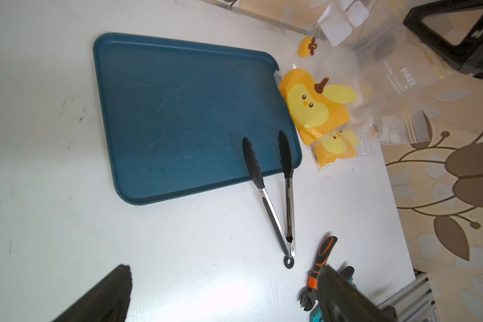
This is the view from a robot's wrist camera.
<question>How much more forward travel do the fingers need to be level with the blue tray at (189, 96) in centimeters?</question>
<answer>Approximately 31 centimeters</answer>
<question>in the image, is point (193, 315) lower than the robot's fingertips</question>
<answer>Yes</answer>
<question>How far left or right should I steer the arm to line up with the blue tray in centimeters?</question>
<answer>Left 7 centimeters</answer>
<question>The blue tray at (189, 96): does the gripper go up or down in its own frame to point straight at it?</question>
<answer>Up</answer>
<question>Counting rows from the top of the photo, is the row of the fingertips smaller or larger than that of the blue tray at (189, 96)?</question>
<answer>Larger</answer>
